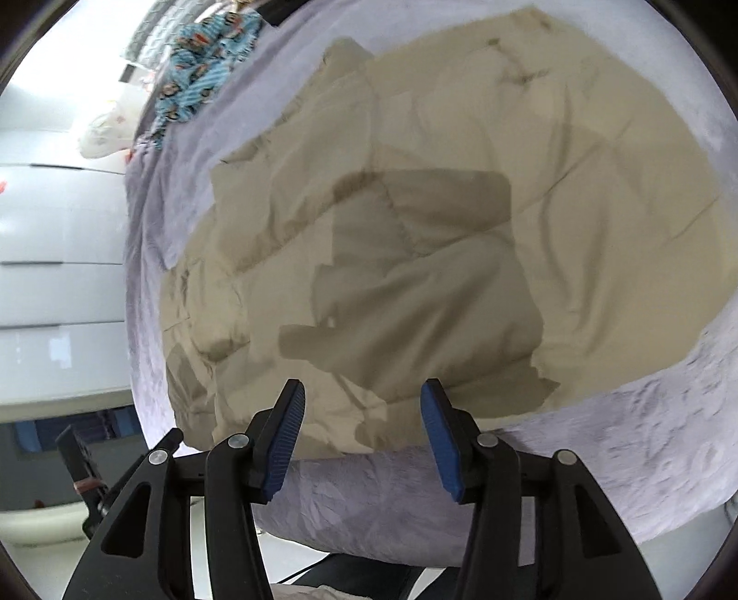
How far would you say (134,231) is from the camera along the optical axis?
67.0cm

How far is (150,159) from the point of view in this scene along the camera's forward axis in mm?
675

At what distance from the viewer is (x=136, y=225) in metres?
0.670

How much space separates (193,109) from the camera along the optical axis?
449mm

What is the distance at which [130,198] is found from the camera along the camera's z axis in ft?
2.361
